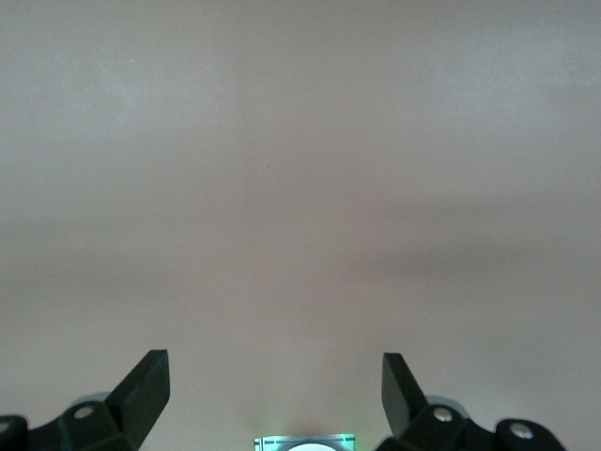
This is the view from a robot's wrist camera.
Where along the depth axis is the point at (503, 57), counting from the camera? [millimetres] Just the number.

528

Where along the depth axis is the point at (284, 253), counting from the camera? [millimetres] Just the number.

601

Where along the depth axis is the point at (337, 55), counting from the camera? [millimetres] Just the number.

524

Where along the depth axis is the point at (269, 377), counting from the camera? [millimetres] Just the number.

663

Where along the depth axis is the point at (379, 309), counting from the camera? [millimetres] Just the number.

630

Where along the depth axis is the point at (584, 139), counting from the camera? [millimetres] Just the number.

562

